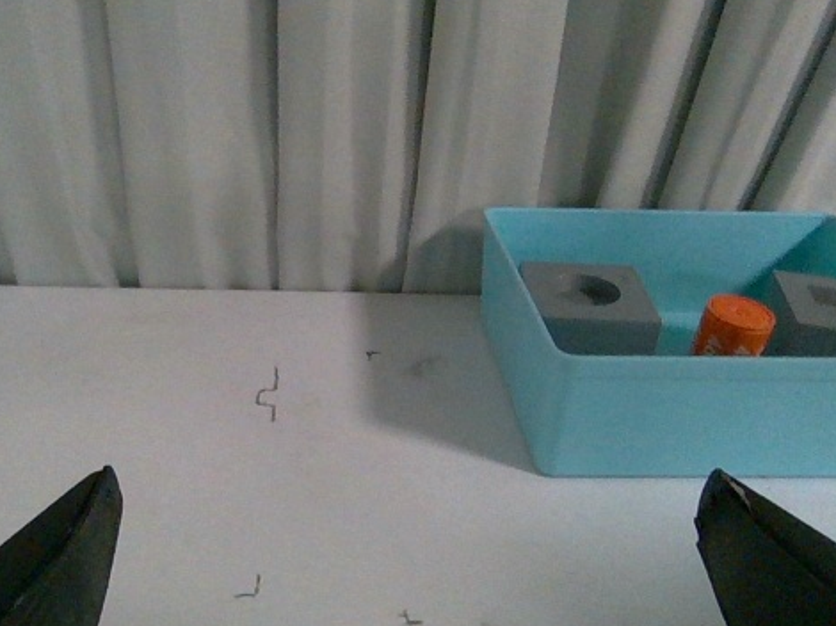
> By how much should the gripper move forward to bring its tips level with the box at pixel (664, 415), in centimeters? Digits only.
27.7
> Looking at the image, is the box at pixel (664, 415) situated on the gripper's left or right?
right
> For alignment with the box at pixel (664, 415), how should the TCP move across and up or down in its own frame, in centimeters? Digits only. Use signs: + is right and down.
[19.9, 19.7]
